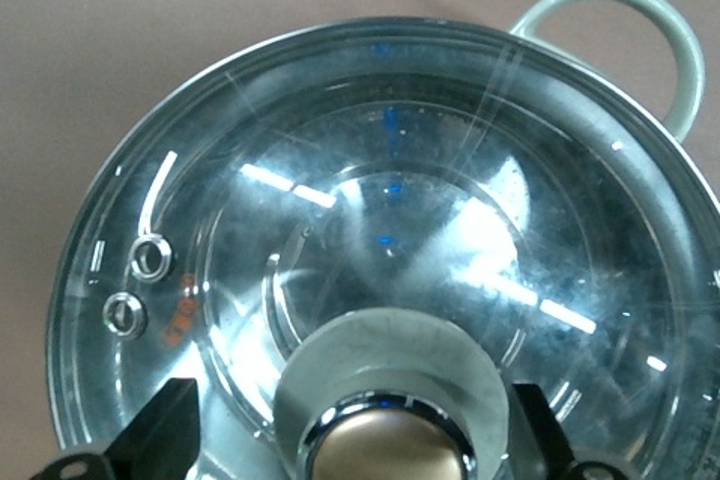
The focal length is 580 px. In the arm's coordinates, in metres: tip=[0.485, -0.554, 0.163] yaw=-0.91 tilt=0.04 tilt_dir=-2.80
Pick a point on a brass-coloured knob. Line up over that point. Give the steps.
Brass-coloured knob: at (390, 459)
Spot straight below the gripper: (354, 418)
Offset right in the picture ≈ 0.010 m
Offset up in the picture ≈ 0.002 m
Picture right, in the arm's axes = (cos(yaw), sin(yaw)) = (cos(-0.91), sin(-0.91)) = (0.614, -0.790)
Picture up, in the arm's axes = (-sin(yaw), cos(yaw)) = (0.790, 0.614)
Move = offset right * picture right + offset up * picture up = 0.010 * (0.614, -0.790) + 0.002 * (0.790, 0.614) = (0.008, -0.007) m
New position = tip + move = (0.485, -0.554) + (0.008, -0.007) = (0.493, -0.561) m
Distance to move = sqrt(0.008^2 + (-0.007)^2) = 0.011 m
Lined up before the move (within 0.02 m)? 0.011 < 0.02, so yes
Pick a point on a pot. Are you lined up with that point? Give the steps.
Pot: at (402, 282)
Spot straight below the gripper: (354, 418)
Offset right in the picture ≈ 0.015 m
Offset up in the picture ≈ 0.024 m
Picture right, in the arm's axes = (cos(yaw), sin(yaw)) = (cos(-0.91), sin(-0.91)) = (0.614, -0.790)
Picture up, in the arm's axes = (-sin(yaw), cos(yaw)) = (0.790, 0.614)
Move = offset right * picture right + offset up * picture up = 0.015 * (0.614, -0.790) + 0.024 * (0.790, 0.614) = (0.028, 0.003) m
New position = tip + move = (0.485, -0.554) + (0.028, 0.003) = (0.513, -0.551) m
Distance to move = sqrt(0.028^2 + 0.003^2) = 0.028 m
Lined up (within 0.02 m)? 0.028 >= 0.02, so no
